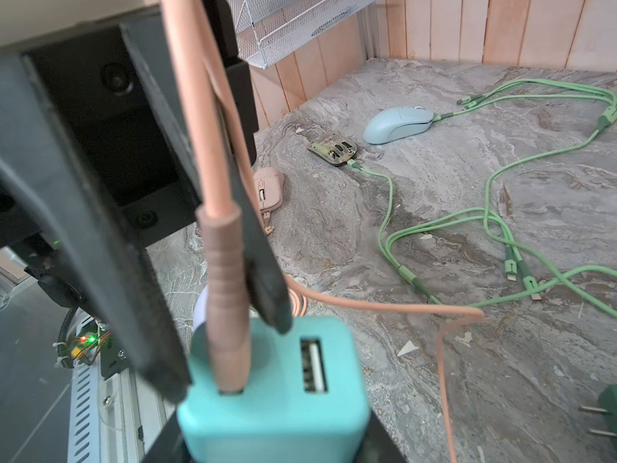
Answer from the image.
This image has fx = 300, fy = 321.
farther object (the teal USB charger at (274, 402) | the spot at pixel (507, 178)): The spot at pixel (507, 178)
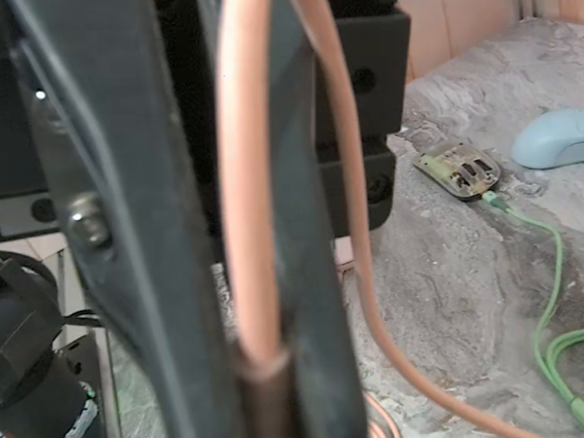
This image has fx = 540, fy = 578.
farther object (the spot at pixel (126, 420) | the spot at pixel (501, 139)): The spot at pixel (501, 139)
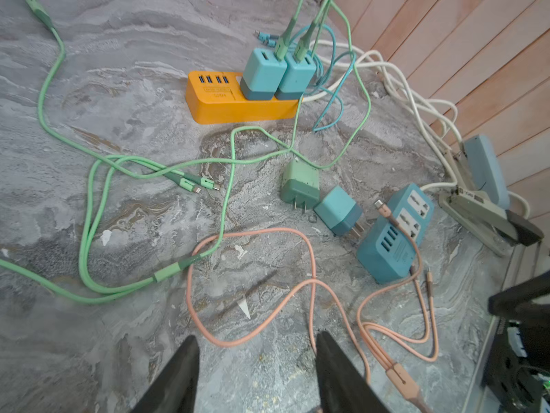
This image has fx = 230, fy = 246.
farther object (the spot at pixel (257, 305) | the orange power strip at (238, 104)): The orange power strip at (238, 104)
